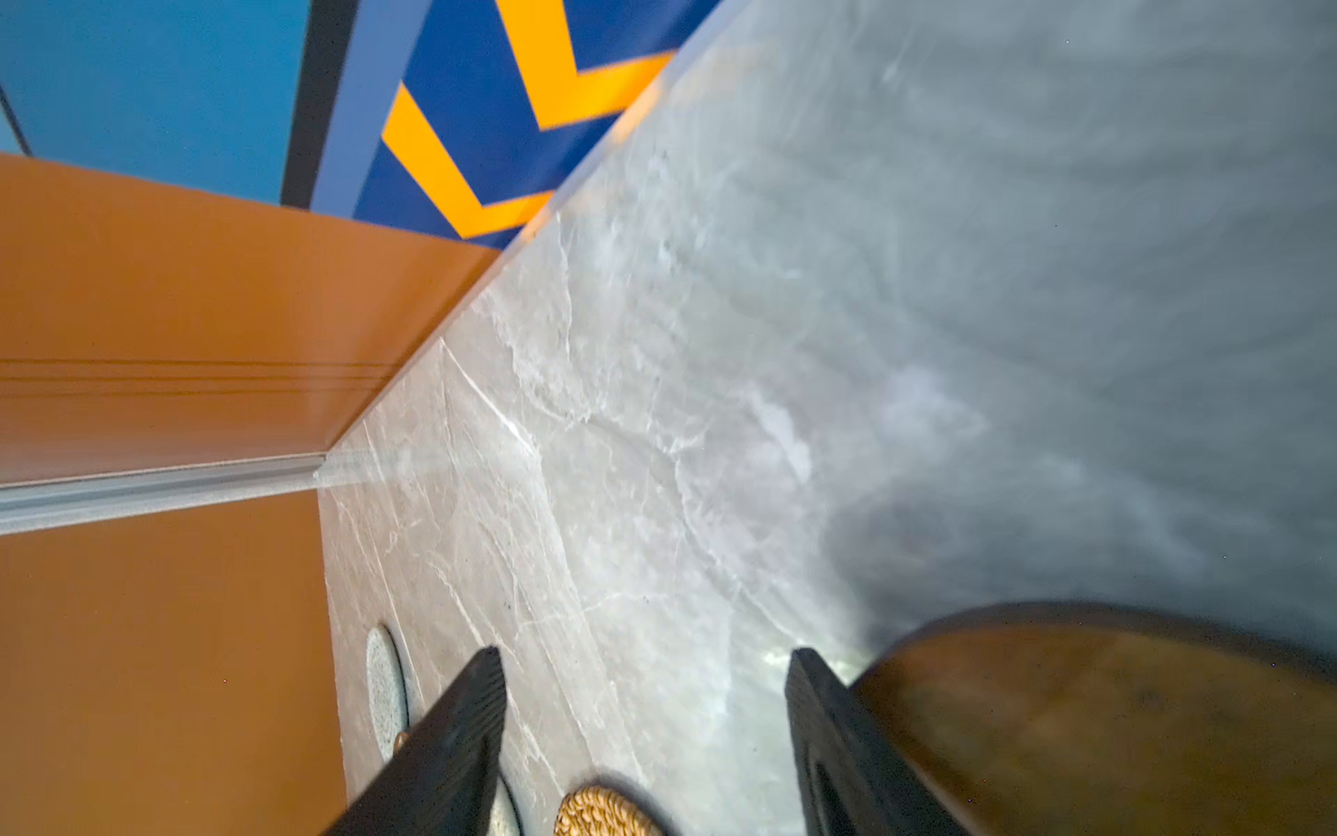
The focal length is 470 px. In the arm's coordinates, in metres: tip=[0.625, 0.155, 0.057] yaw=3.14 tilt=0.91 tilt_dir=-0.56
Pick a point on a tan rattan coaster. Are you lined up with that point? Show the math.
Tan rattan coaster: at (596, 811)
Going straight down, the gripper lands at: (760, 609)
Offset right in the picture ≈ -0.068 m
Offset up in the picture ≈ -0.091 m
Picture right, in the arm's axes = (cos(yaw), sin(yaw)) = (cos(3.14), sin(3.14)) = (-1.000, 0.002)
Picture up, in the arm's axes = (-sin(yaw), cos(yaw)) = (-0.002, -1.000)
Move = offset right * picture right + offset up * picture up = -0.068 * (-1.000, 0.002) + (-0.091) * (-0.002, -1.000) = (0.068, 0.091) m
Target = tip + move = (0.625, 0.155) + (0.068, 0.091) = (0.693, 0.246) m
Length of the move = sqrt(0.068^2 + 0.091^2) = 0.114 m
Lined up (within 0.02 m)? 0.114 >= 0.02, so no
